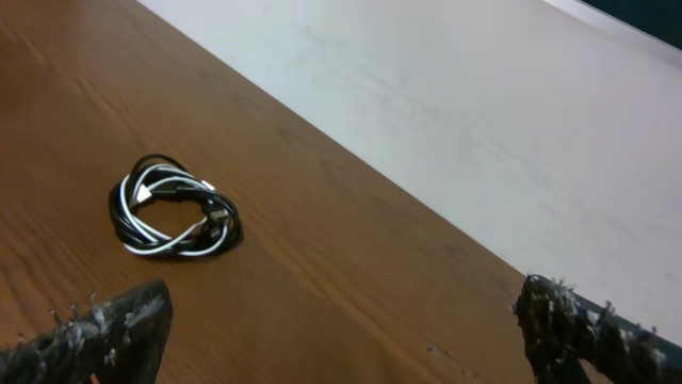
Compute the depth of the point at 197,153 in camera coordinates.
42.7 centimetres
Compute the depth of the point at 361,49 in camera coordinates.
59.6 centimetres
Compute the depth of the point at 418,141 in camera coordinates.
59.7 centimetres
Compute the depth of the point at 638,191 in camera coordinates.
48.7 centimetres
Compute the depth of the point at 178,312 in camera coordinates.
25.8 centimetres
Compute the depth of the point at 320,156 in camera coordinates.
57.4 centimetres
